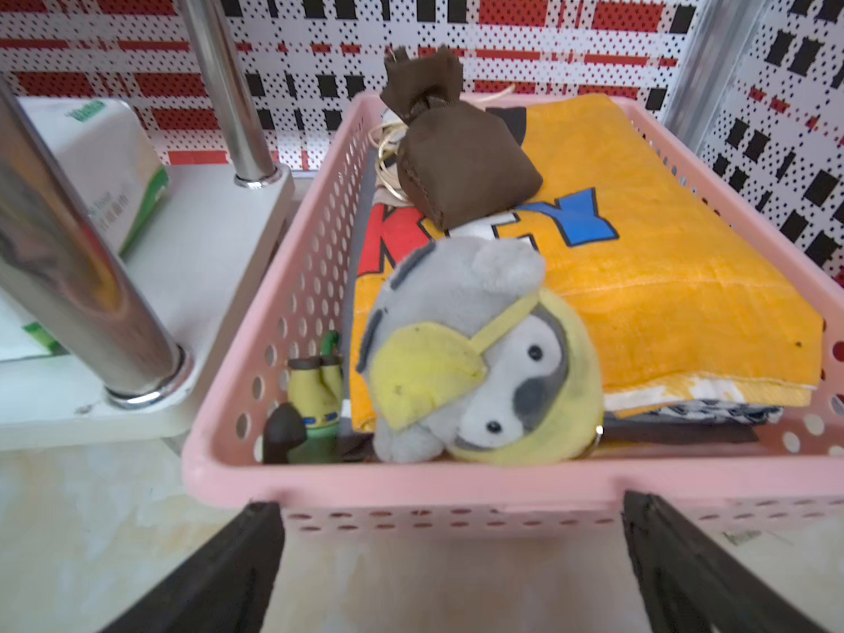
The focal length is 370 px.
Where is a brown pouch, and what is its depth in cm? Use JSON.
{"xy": [462, 160], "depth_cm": 20.8}
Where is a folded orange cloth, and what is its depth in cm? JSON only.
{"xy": [664, 264], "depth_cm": 17.9}
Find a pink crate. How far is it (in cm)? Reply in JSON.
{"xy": [490, 486], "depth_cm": 10.8}
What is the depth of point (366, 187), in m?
0.276
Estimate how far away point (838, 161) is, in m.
0.290
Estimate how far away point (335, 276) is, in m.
0.218
